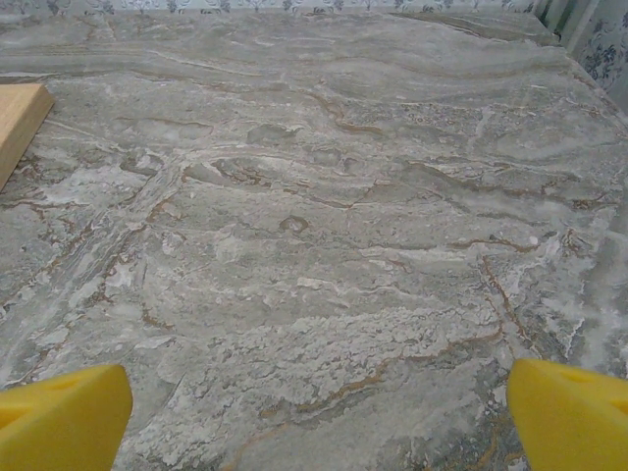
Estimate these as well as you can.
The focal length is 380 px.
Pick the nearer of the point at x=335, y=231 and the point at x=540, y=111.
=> The point at x=335, y=231.
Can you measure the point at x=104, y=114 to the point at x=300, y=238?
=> I get 17 cm.
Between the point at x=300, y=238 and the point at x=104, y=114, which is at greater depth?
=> Farther: the point at x=104, y=114
